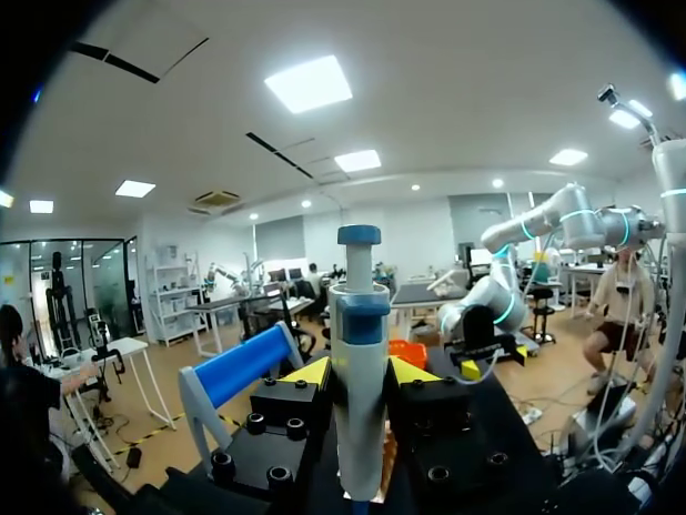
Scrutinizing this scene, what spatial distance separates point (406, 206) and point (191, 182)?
4.563 metres

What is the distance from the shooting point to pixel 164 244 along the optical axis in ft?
12.473

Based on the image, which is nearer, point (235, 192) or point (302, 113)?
point (302, 113)

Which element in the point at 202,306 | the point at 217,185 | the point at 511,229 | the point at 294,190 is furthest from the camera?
the point at 294,190

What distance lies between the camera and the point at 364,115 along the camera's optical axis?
2179mm

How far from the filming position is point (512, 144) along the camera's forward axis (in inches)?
100.15

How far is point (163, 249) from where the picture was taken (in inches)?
145.39

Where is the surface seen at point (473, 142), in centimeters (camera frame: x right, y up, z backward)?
(181.0, 167.1, -269.1)

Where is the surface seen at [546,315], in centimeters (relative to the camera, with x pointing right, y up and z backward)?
(235.8, -64.3, -191.7)

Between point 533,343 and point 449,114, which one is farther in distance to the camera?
point 449,114

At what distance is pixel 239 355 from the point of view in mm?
348

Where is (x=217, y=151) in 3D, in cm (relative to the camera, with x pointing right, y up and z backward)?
(-152.0, 128.5, -233.5)

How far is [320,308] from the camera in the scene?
4916 mm

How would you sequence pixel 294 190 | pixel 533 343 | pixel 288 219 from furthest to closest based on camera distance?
1. pixel 288 219
2. pixel 294 190
3. pixel 533 343

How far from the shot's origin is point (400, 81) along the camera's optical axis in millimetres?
1604

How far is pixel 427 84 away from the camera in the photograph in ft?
5.283

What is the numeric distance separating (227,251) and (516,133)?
6.482 meters

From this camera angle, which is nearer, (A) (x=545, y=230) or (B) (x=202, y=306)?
(A) (x=545, y=230)

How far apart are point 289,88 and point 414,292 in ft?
7.615

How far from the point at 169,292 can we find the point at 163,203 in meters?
1.646

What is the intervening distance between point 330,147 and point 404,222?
3.117 m

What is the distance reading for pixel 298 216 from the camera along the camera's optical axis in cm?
593.8

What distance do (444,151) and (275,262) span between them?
4.737 meters
